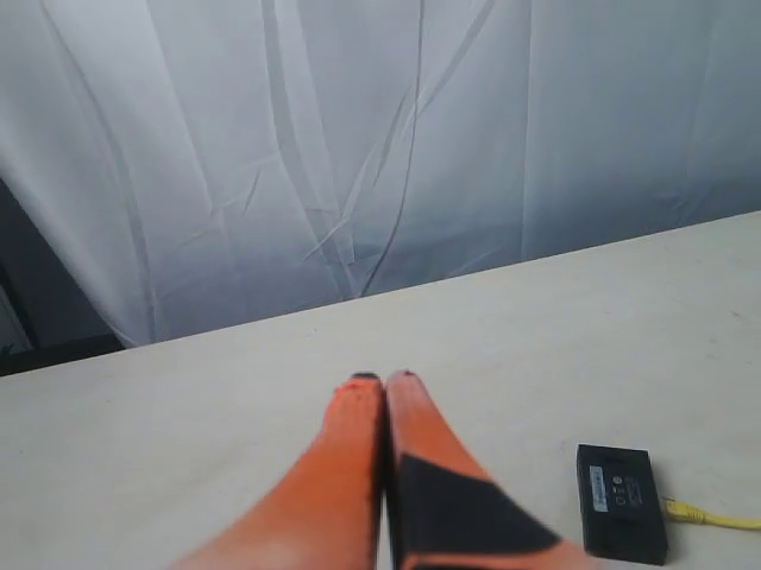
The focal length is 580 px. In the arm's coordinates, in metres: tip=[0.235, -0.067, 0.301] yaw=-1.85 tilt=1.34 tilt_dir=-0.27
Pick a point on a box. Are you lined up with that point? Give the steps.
Box: at (618, 500)
Where the gripper would land if lowered straight down: below the picture
Offset right in the picture ≈ 0.159 m
Offset up in the picture ≈ 0.179 m
Picture right, in the arm's axes = (cos(yaw), sin(yaw)) = (cos(-1.85), sin(-1.85)) = (-0.276, -0.961)
Picture up, in the arm's axes = (-sin(yaw), cos(yaw)) = (0.961, -0.276)
Move = offset right · picture right + offset up · picture up = 0.159 · (-0.276, -0.961) + 0.179 · (0.961, -0.276) = (0.128, -0.202) m
Goal = tip + move = (0.235, -0.067) + (0.128, -0.202) = (0.363, -0.269) m
Length of the move = √(0.128² + (-0.202)²) = 0.239 m
Lined up (within 0.02 m)? 0.239 ≥ 0.02, so no
